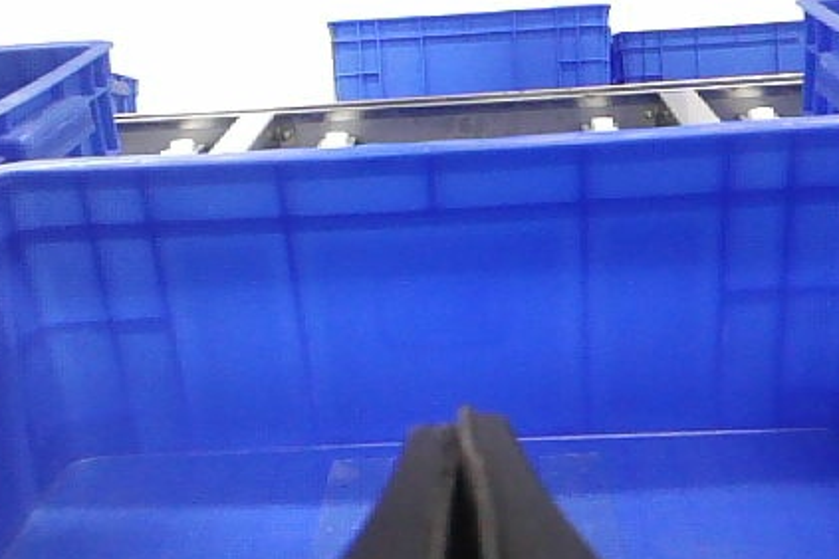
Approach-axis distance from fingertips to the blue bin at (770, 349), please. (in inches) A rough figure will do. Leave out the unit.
13
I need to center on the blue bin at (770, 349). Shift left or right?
right
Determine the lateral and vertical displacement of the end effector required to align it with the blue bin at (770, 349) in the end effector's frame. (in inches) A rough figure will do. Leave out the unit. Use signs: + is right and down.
[6, 6]
